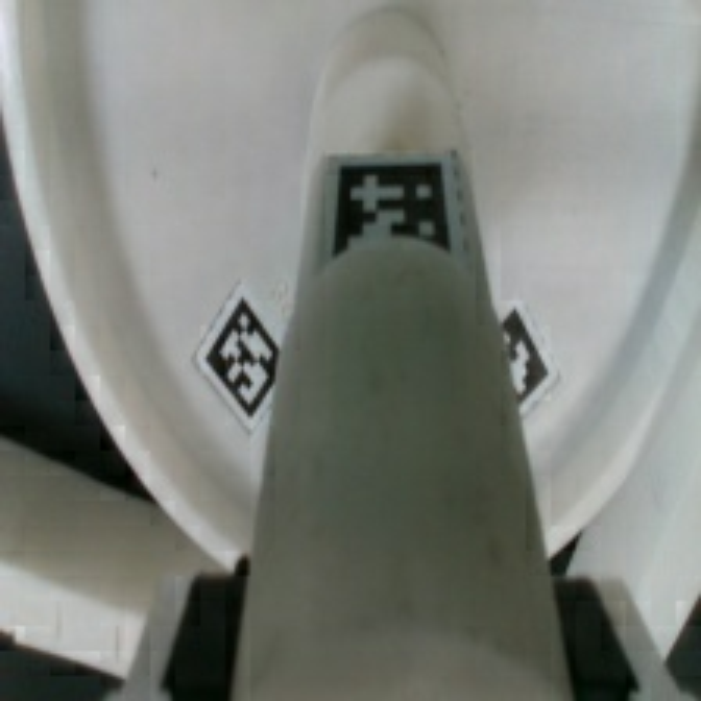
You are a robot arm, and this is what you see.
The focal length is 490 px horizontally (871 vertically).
Of the spot at column 586, row 51 and the spot at column 633, row 527, the one nearer the lens is the spot at column 586, row 51.
The Euclidean distance from the spot at column 214, row 126 to the spot at column 492, row 133 measures 8.0 cm.
The depth at the spot at column 502, row 273 is 15.6 cm.
